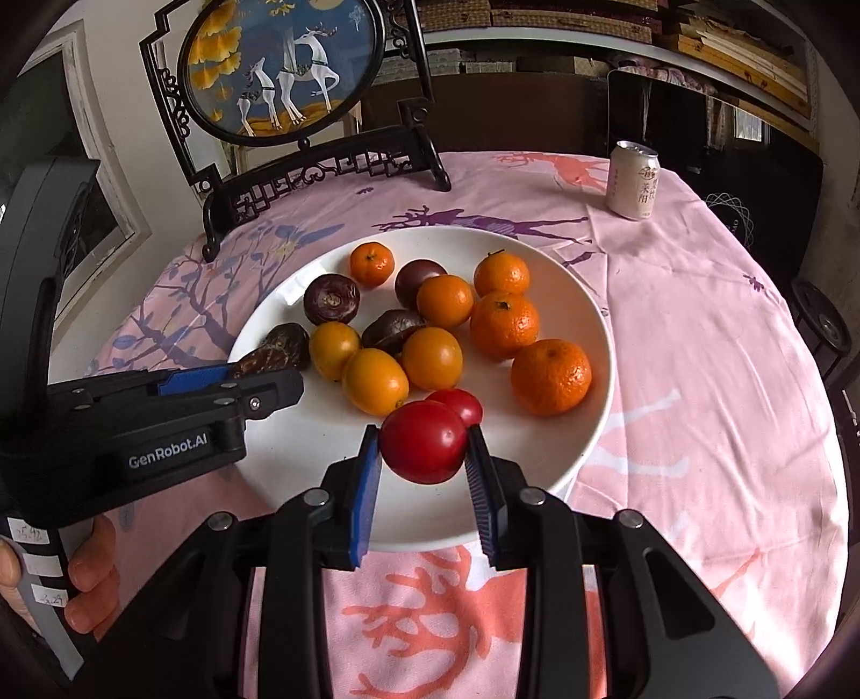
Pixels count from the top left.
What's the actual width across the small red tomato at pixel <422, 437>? The physical width of the small red tomato at pixel <422, 437> comes out to 0.030 m.
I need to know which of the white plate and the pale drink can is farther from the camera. Between the white plate and the pale drink can, the one lying at greater depth is the pale drink can.
